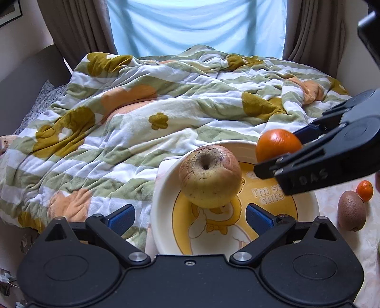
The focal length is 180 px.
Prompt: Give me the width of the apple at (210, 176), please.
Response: Approximately 6.6 cm

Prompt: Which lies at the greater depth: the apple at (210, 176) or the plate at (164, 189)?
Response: The plate

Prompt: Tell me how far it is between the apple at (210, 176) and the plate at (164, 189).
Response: Approximately 6.2 cm

